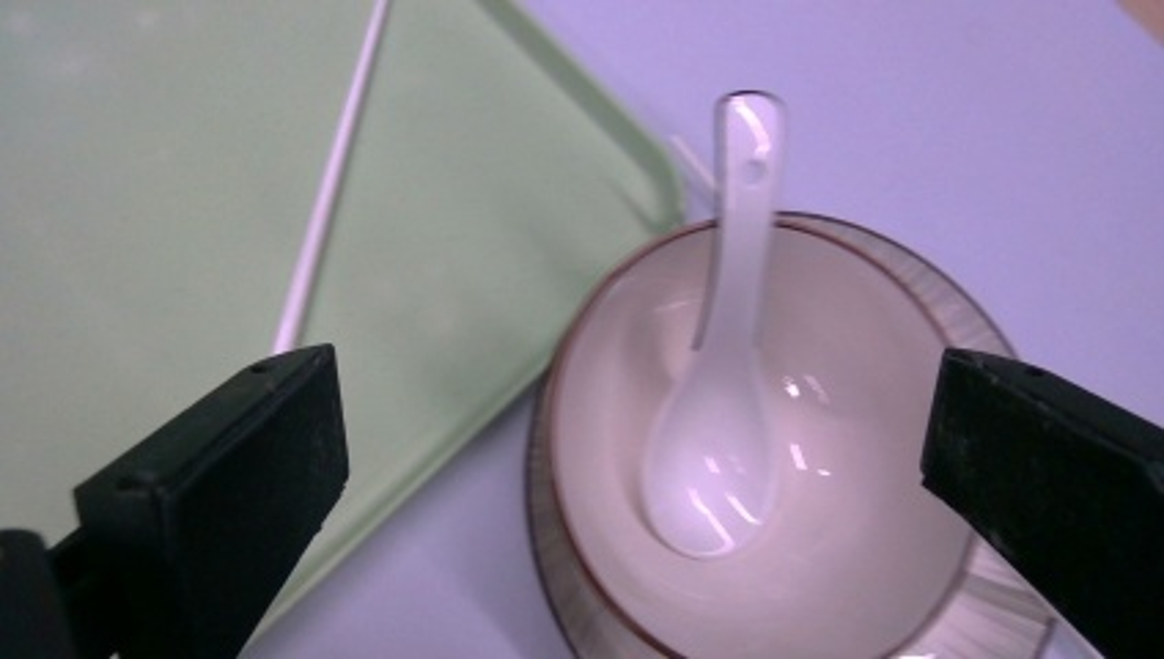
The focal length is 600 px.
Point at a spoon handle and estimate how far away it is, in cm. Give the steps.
Location: (750, 116)
Edges: (731, 347), (754, 95)
Span in the image = √((754 − 731)² + (347 − 95)²) = 253 px
Actual span ≈ 6.7 cm
Distance = focal length × actual span ÷ span in the image = 600 × 6.7 ÷ 253 = 15.9 cm
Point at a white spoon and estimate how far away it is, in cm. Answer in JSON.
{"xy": [709, 473], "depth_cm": 18.6}
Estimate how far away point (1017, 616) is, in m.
0.194
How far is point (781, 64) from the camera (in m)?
0.259
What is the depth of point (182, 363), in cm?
20.0
